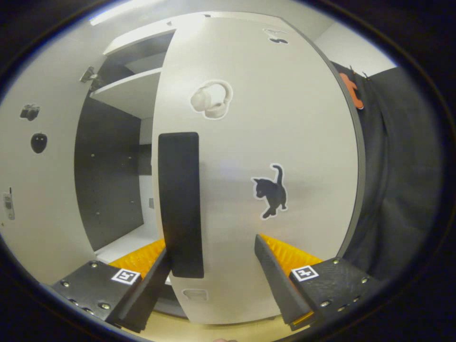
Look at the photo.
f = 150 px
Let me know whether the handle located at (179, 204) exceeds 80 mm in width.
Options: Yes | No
No
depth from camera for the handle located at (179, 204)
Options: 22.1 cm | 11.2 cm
11.2 cm
